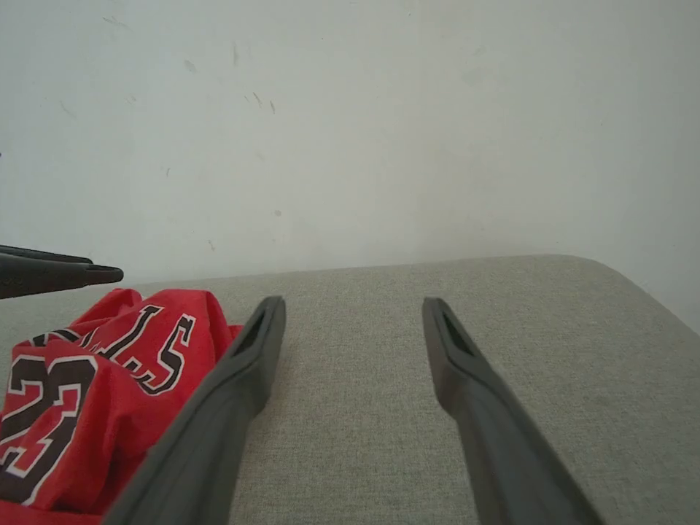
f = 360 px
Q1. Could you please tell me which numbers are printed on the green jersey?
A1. The jersey is red; it shows 23.

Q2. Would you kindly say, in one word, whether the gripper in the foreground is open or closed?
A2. Open

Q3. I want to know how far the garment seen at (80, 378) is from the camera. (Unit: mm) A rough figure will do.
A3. 195

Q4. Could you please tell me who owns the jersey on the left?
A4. Can't tell from the photo.

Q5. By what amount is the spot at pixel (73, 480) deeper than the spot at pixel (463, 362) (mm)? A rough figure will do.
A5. 88

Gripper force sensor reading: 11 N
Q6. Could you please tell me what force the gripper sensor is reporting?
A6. The gripper force sensor is reporting 11 N.

